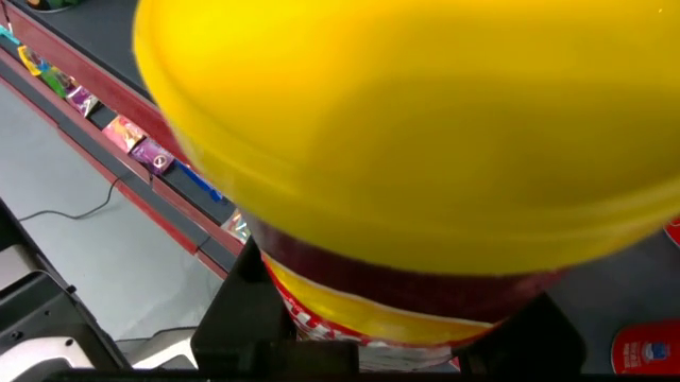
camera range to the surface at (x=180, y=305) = 45.5 in.
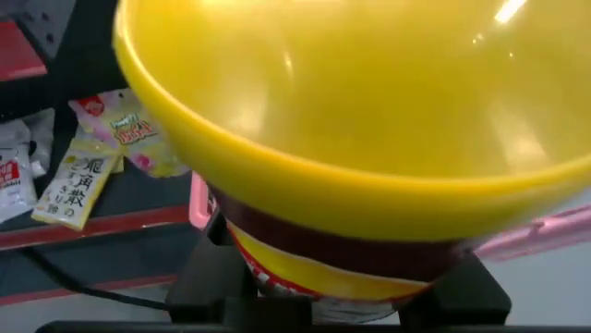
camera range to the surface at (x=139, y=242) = 39.6 in.
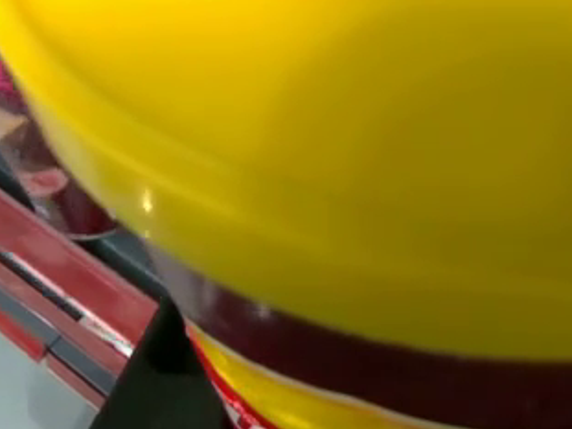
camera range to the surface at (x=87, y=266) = 13.1 in.
